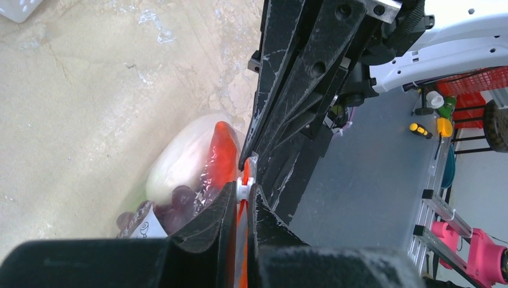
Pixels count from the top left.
I want to know the distance between the gripper fingertips and the white label located at (148, 230). Reply in plain English. 11.6 cm away.
